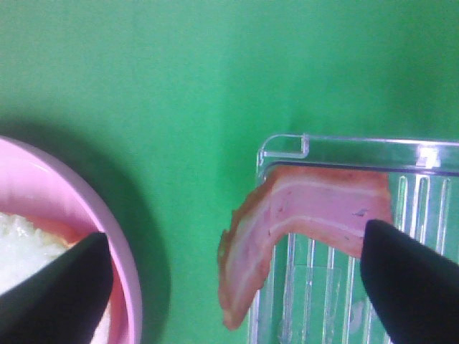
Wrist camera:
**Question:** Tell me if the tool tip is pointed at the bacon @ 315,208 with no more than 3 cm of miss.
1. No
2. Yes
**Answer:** 1

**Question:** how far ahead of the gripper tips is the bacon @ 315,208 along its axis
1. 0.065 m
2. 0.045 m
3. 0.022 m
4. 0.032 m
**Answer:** 1

